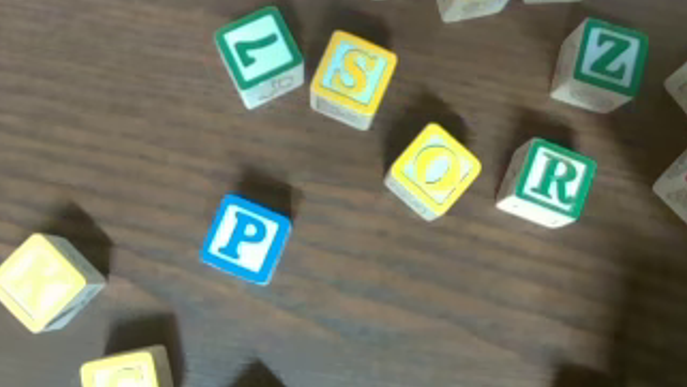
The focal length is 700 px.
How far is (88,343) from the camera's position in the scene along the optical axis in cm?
31.1

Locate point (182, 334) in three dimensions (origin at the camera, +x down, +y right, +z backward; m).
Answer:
(0.064, -0.073, -0.313)

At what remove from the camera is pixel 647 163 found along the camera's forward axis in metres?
0.334

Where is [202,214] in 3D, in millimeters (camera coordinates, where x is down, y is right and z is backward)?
(10, -65, -321)

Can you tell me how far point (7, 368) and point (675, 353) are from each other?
1.008 feet

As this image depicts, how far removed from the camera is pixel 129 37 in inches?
13.04

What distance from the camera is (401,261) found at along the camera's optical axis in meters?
0.322

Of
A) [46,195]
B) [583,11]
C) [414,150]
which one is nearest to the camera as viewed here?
[414,150]

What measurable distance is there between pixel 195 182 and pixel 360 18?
11.1cm

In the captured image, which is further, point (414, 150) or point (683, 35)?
point (683, 35)

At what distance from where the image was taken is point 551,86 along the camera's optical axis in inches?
13.11

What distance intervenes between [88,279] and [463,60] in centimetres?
19.8

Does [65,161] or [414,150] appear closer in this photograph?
[414,150]

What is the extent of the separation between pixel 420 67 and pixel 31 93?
183 millimetres

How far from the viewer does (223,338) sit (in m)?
0.314

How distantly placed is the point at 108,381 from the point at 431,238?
154 mm

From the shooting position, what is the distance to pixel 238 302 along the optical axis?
1.038ft

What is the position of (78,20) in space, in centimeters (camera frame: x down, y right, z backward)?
(-8.2, -12.5, -33.1)

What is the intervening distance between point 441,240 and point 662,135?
120 mm

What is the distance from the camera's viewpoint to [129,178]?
1.056 ft

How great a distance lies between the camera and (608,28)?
0.310m

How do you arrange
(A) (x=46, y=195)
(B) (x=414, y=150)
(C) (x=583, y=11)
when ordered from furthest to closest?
(C) (x=583, y=11) → (A) (x=46, y=195) → (B) (x=414, y=150)
